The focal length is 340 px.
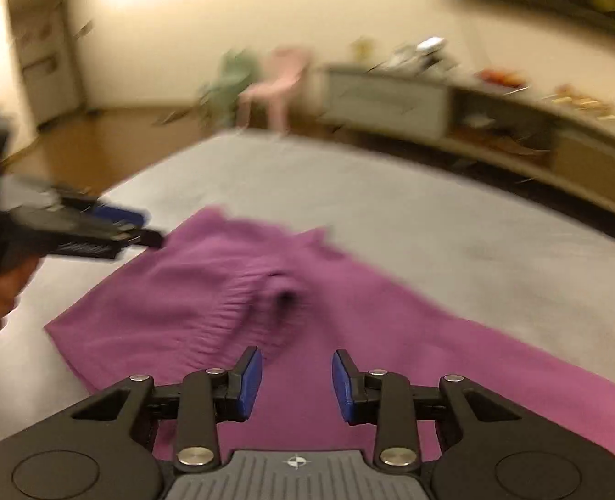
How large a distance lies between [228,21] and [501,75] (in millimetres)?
1903

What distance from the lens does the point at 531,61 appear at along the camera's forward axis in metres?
1.182

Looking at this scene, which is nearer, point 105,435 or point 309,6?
point 105,435

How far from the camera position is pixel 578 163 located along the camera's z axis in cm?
103.8

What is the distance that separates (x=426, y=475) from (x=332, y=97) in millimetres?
1820

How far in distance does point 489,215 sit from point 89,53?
17.283 feet

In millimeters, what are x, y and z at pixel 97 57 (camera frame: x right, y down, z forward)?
(-2758, -2656, 3435)

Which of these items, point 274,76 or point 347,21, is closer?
point 347,21

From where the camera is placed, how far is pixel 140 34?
2689mm

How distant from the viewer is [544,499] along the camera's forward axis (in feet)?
0.119

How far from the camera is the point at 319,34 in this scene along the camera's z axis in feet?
5.902

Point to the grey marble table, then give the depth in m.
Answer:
(461, 234), 0.370 m

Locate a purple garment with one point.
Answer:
(232,299)

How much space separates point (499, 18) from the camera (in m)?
1.151

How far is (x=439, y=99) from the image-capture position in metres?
1.317

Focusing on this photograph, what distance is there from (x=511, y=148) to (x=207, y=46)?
2.337 m

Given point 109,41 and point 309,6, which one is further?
point 109,41

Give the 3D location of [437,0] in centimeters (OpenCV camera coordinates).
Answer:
(64.6, -125.3, 128.4)

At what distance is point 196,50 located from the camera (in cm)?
245.4
